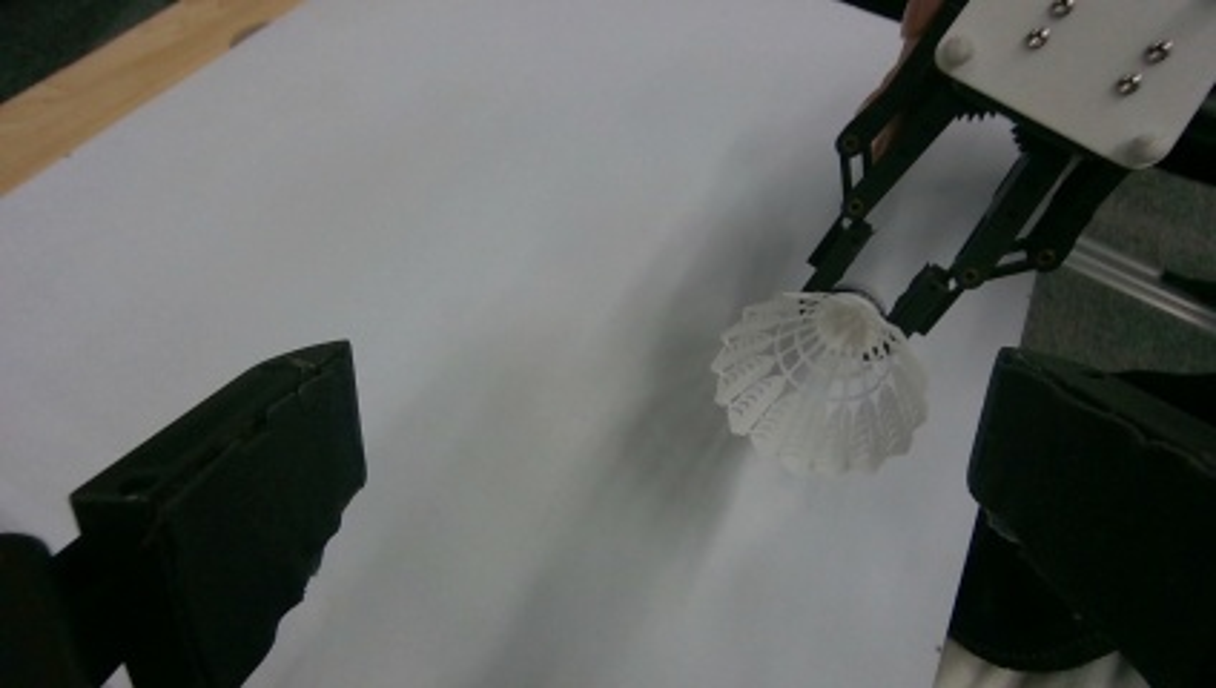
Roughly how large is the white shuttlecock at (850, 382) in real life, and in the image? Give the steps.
Real size ≈ 6.7 cm
Edge pixels: (718, 382), (924, 382)
Apparent size = 924 − 718 = 206 px
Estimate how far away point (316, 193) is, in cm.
34.1
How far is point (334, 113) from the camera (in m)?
0.373
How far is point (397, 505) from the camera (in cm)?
26.0
